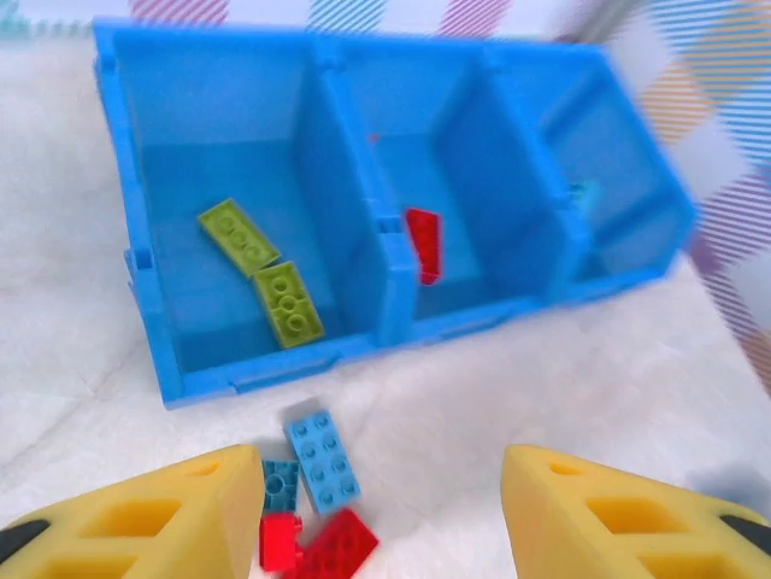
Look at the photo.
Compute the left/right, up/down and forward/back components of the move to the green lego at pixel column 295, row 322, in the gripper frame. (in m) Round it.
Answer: Using the gripper's own axes, the move from the fingertips to the green lego at pixel column 295, row 322 is 0.06 metres to the left, 0.11 metres down and 0.24 metres forward.
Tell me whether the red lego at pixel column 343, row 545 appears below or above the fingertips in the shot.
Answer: The red lego at pixel column 343, row 545 appears below the fingertips in the shot.
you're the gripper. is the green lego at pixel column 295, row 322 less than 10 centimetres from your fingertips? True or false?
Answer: False
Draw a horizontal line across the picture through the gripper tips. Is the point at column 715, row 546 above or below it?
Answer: In the picture, the point at column 715, row 546 is below the gripper tips.
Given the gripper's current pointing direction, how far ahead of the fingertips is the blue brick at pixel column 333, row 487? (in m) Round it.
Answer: Around 0.16 metres to go.
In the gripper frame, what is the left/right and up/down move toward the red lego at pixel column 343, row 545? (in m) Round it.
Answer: The alignment correction needed for the red lego at pixel column 343, row 545 in the gripper frame is 0.02 metres to the left and 0.21 metres down.
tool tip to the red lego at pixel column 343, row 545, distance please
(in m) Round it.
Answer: About 0.25 metres from the red lego at pixel column 343, row 545.
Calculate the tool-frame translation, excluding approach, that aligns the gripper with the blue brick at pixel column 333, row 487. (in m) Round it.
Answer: The alignment correction needed for the blue brick at pixel column 333, row 487 in the gripper's own frame is 0.03 metres to the left and 0.19 metres down.
